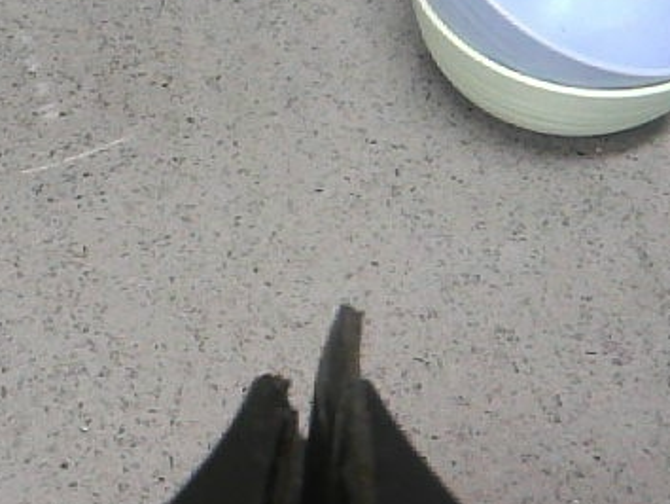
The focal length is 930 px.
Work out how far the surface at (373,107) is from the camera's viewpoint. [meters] 0.391
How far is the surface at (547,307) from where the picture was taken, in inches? 13.5
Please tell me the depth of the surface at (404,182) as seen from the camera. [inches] 14.6
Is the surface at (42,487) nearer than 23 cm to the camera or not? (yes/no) no
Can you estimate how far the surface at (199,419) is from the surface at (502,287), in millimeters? 120
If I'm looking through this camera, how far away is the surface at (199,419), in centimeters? 31.9
